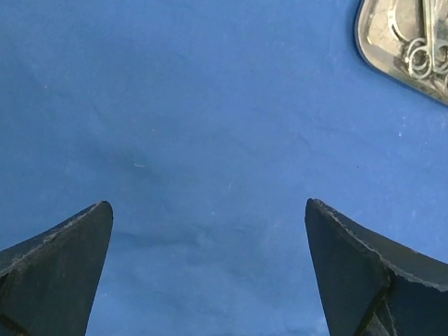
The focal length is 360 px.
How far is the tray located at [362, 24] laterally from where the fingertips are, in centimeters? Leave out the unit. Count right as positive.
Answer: 11.9
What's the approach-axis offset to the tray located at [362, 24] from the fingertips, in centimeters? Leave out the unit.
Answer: 19.0
